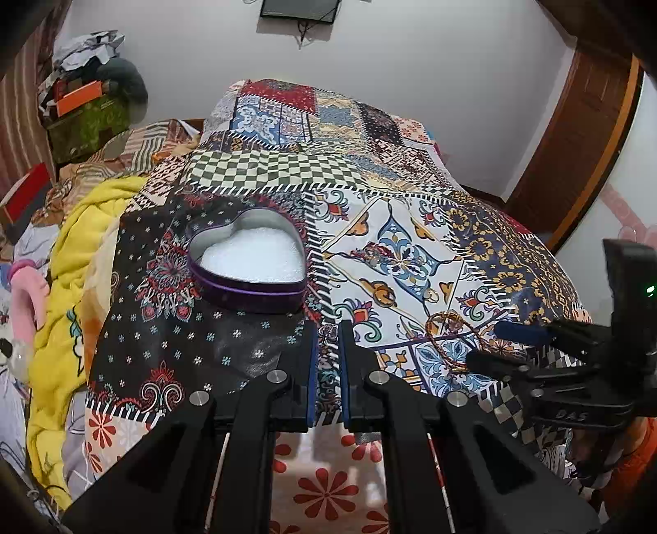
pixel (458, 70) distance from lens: 1120 millimeters
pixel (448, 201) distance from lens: 365 millimeters
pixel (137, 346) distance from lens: 152 millimeters
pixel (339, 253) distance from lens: 258 millimeters
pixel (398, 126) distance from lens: 749 millimeters
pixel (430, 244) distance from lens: 309 millimeters
